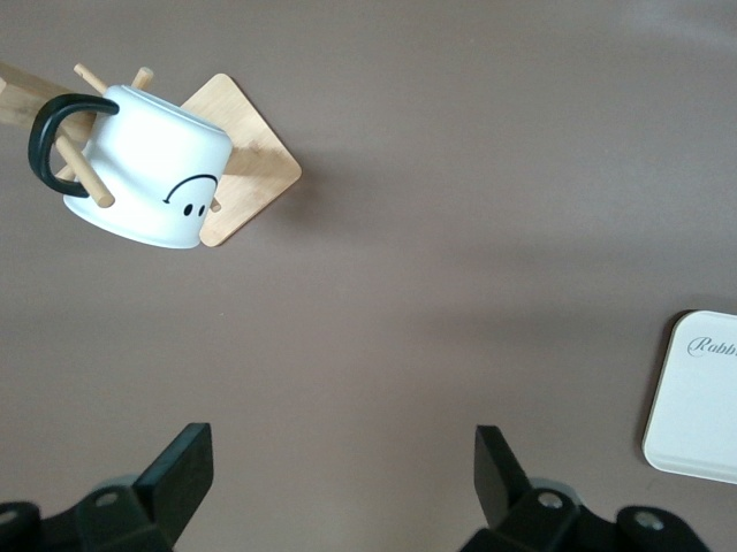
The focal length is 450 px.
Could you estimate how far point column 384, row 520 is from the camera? 63.0 cm.
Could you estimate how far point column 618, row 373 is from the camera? 58.5 cm.
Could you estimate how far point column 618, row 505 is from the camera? 60.9 cm.
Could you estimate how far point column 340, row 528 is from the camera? 63.5 cm.
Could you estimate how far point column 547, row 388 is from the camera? 59.2 cm.
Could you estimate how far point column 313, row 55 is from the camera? 54.9 cm.
